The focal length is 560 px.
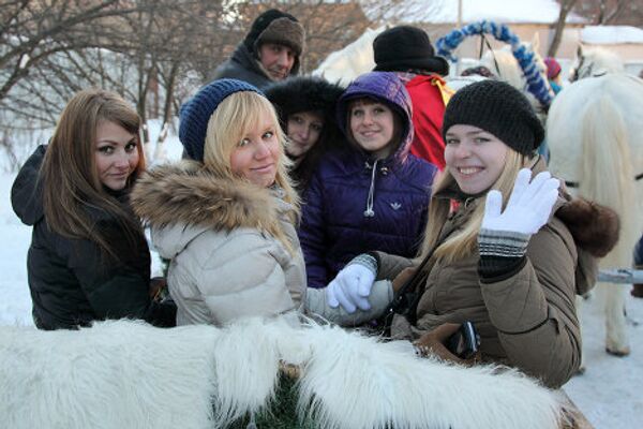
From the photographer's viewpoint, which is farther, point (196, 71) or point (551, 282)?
point (196, 71)

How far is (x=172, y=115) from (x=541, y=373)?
1415cm

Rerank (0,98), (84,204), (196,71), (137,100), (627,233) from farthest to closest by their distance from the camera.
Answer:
(137,100) > (196,71) > (0,98) > (627,233) > (84,204)

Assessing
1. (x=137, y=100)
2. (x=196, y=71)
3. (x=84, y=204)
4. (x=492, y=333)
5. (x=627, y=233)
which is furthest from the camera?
(x=137, y=100)

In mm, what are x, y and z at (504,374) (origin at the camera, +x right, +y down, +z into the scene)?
(429, 376, 1309)

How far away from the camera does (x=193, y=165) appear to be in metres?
1.79

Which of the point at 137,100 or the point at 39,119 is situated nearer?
the point at 39,119

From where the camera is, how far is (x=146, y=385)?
1.28 m

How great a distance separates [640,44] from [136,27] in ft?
93.2

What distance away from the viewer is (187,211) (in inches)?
62.7

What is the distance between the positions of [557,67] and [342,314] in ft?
22.2

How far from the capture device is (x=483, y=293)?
1393 millimetres

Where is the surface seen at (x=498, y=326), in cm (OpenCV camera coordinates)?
(45, 28, 140)

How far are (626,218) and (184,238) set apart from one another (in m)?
3.32

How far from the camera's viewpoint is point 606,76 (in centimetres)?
411

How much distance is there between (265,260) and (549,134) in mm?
3407

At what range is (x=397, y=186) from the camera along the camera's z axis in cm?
247

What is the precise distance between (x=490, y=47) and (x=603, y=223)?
4470 millimetres

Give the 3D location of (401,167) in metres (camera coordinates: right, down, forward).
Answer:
(0.36, -0.21, 2.52)

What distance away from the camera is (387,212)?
244cm

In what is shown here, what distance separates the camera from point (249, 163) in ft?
6.15

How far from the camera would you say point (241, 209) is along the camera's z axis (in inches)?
63.2
